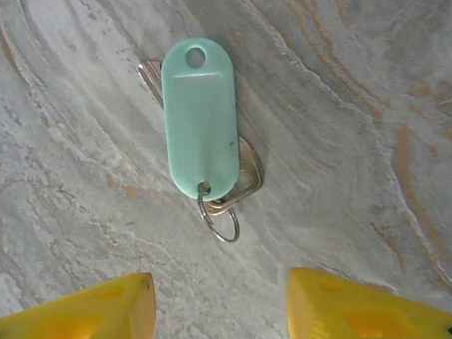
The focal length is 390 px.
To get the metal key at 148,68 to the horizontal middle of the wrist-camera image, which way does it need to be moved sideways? right
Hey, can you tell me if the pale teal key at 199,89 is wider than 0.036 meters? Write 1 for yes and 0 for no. 0
